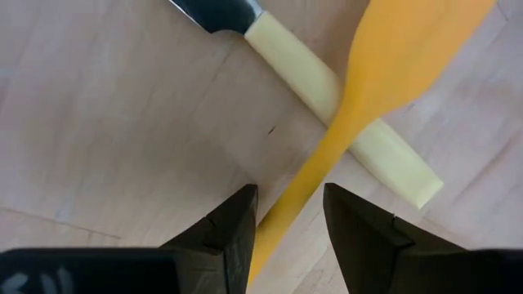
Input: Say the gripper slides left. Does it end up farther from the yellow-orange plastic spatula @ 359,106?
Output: yes
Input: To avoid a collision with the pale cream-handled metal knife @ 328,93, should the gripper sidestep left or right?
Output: left
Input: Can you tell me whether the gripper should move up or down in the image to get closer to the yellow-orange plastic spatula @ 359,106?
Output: up
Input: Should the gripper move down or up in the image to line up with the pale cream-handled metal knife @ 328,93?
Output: up
